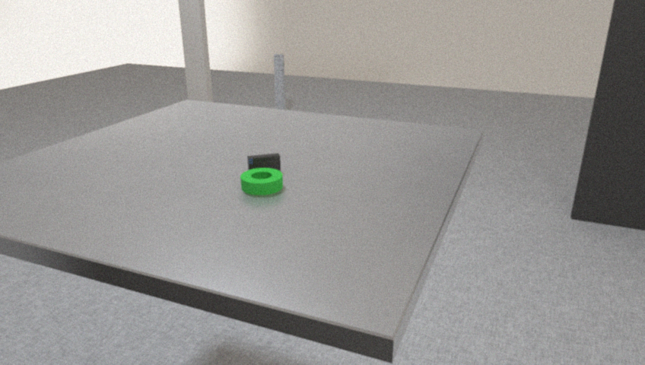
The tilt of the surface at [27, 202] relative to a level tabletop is 0 deg.
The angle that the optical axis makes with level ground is 22 deg.
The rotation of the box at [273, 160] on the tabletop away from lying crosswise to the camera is 17 deg.
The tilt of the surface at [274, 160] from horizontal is 90 deg.
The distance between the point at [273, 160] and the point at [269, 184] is 3 inches.
